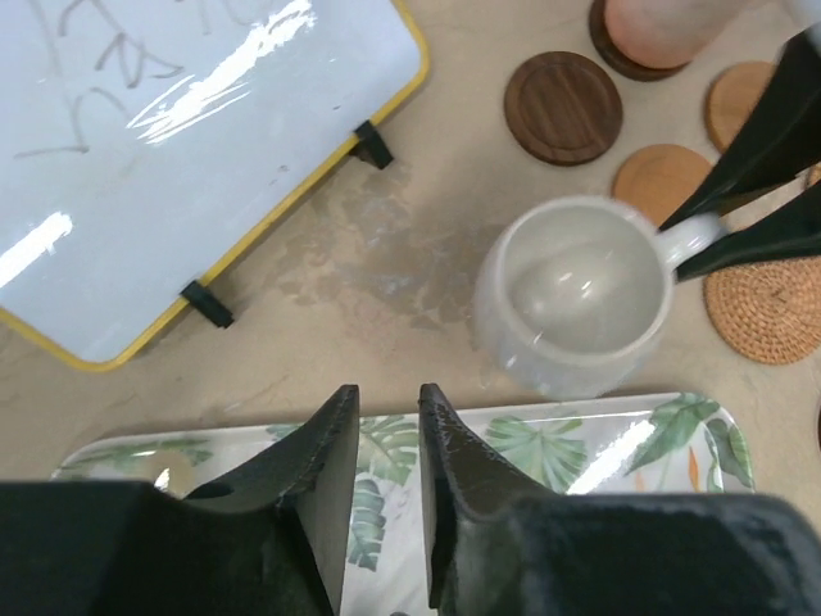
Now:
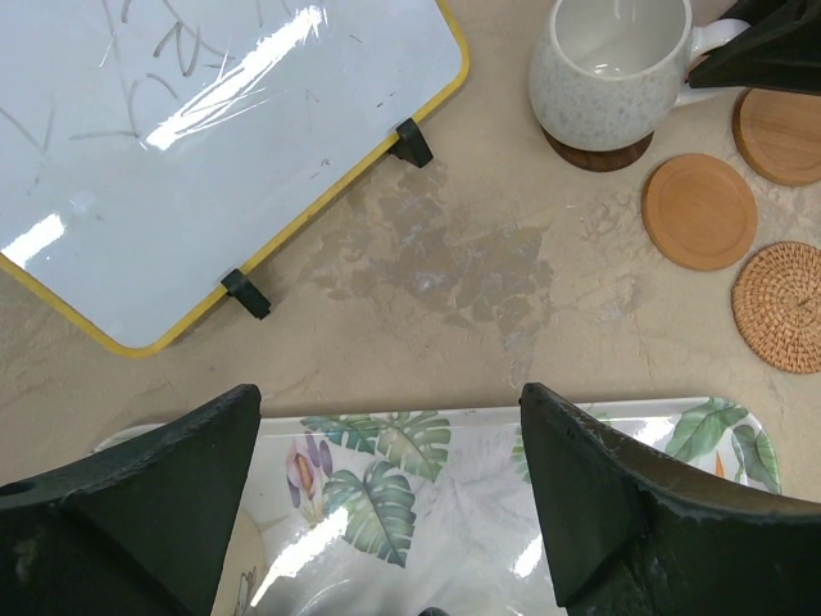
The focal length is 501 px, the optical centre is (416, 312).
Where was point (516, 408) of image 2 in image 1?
[486, 410]
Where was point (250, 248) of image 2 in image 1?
[211, 259]
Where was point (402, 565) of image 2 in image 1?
[373, 569]
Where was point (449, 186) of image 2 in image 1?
[413, 186]
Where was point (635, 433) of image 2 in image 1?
[608, 429]
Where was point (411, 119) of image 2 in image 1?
[368, 121]
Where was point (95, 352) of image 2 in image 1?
[62, 366]
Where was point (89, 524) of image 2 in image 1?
on the gripper
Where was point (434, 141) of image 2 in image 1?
[396, 142]
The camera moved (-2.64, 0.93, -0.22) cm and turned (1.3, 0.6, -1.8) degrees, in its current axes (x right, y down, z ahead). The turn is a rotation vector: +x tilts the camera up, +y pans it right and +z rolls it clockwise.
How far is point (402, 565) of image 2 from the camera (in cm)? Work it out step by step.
Same point in image 1: (373, 569)
Lens distortion: small
Without the rotation = (373, 569) rotated by (-1.3, -0.6, 1.8) degrees = (359, 582)
Shift in x = 359 - 402 = -43 px
Pixels from centre = 359 - 416 = -57 px
Depth = (focal length · move right - pixels from centre · move ahead) / shift = (501 · (-2.64) - (-57) · (-0.22)) / (-43) = (-1322.64 - 12.54) / (-43) = -1335.18 / (-43) = 31.1 cm
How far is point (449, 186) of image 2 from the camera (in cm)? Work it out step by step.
Same point in image 1: (413, 186)
Lens distortion: small
Without the rotation = (413, 186) rotated by (-1.3, -0.6, 1.8) degrees = (412, 198)
Shift in x = 412 - 449 = -37 px
Pixels from centre = 412 - 416 = -4 px
Depth = (focal length · move right - pixels from centre · move ahead) / shift = (501 · (-2.64) - (-4) · (-0.22)) / (-37) = (-1322.64 - 0.88) / (-37) = -1323.52 / (-37) = 35.8 cm
